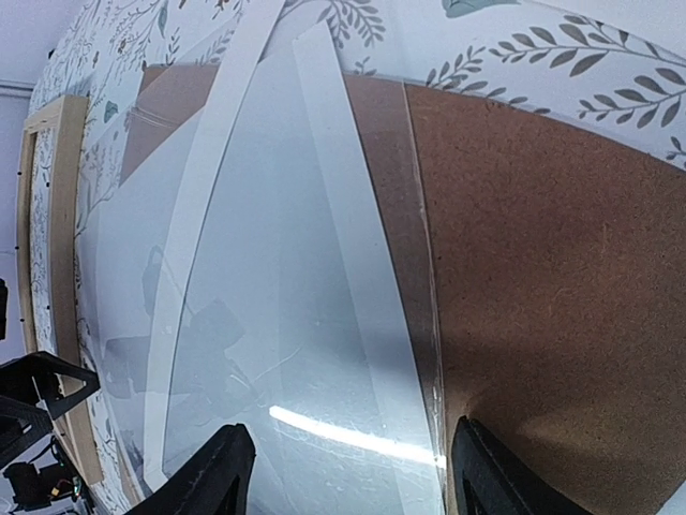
How far is point (326, 239) from where the picture was taken? Measure in cm. Digits only.
11.8
please estimate depth for point (303, 167)
Measure in cm. Digits only.
12.1
the depth at point (330, 224)? Measure in cm. Digits only.
11.6
What's the depth to point (78, 189)? Measure in cm. Digits only.
26.6
the depth at point (640, 305)? Measure in cm. Digits only.
6.9
Who's closer to the camera, point (127, 426) or point (479, 466)?
point (479, 466)
Between point (479, 466) and point (127, 426), how far is it? Measure in cm. Digits only.
27.8
